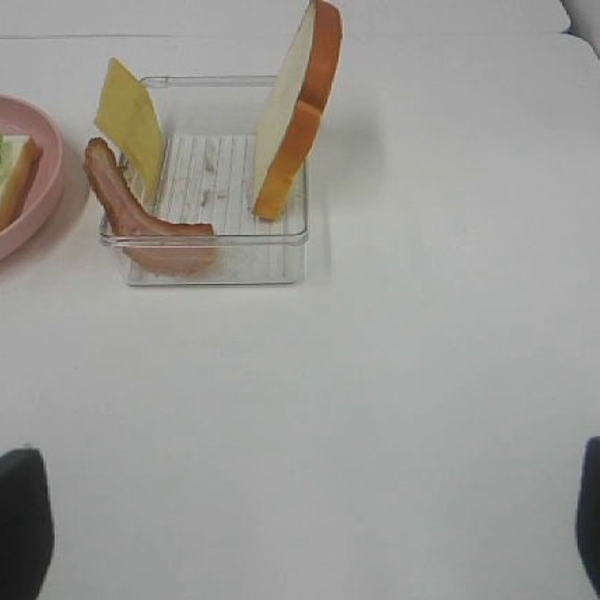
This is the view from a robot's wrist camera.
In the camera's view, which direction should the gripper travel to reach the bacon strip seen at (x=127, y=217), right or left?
Left
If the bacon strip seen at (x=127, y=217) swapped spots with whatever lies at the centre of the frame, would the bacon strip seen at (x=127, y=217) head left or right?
Right
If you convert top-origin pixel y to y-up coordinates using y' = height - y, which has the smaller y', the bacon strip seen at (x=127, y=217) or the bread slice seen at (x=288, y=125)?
The bacon strip
